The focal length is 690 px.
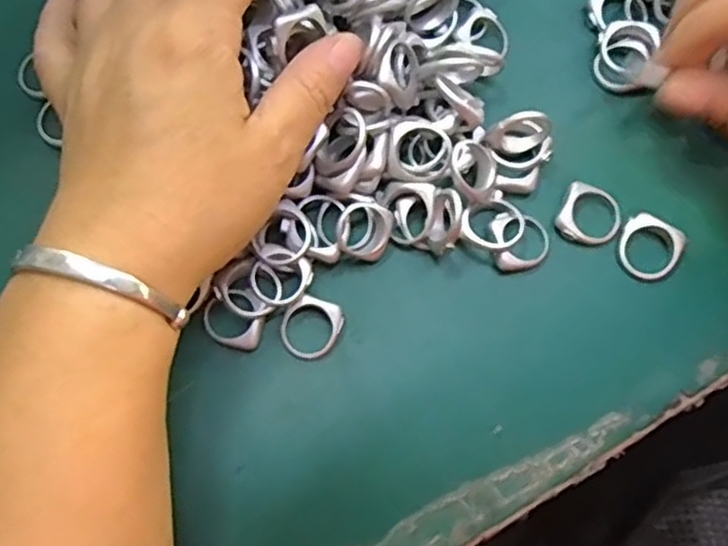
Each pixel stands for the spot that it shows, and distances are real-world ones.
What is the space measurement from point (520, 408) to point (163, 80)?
157 millimetres

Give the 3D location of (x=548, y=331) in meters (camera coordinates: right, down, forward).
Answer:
(0.065, 0.021, 0.248)

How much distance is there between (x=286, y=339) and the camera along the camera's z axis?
23.7 cm

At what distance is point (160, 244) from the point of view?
7.18 inches

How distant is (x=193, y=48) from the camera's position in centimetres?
19.4

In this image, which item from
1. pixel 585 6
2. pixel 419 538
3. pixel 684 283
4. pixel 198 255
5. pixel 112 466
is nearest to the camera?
pixel 112 466

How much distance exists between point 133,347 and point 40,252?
0.117 ft

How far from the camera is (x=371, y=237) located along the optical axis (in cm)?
24.7

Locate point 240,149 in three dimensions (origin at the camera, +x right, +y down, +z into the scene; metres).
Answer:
(-0.036, -0.036, 0.198)

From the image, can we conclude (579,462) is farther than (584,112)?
No

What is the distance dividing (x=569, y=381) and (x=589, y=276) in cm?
3.9

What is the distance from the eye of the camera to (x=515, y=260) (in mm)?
248

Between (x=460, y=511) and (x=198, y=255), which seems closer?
(x=198, y=255)

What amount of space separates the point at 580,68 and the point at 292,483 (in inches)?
7.54

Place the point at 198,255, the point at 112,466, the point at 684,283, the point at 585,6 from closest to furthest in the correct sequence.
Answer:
the point at 112,466
the point at 198,255
the point at 684,283
the point at 585,6

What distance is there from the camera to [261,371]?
235 mm

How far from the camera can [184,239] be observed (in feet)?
0.610

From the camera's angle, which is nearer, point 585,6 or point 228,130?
point 228,130

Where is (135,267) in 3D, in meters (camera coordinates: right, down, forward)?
(-0.061, -0.002, 0.180)

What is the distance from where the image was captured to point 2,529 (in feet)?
0.528

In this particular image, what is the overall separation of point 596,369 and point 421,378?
0.201ft

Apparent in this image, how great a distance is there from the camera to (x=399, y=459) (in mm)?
237

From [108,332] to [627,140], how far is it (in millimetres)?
201
